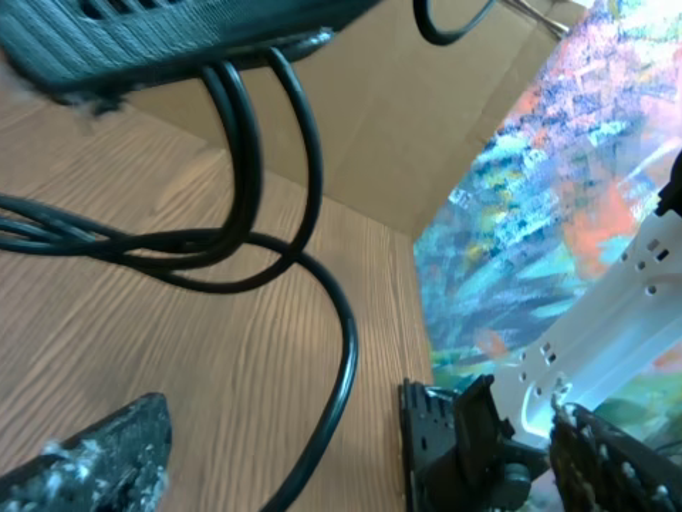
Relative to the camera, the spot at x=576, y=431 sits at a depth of 8.2 centimeters.
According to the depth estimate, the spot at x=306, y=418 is 48.3 centimeters from the camera.
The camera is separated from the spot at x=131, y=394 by 41.9 centimeters.
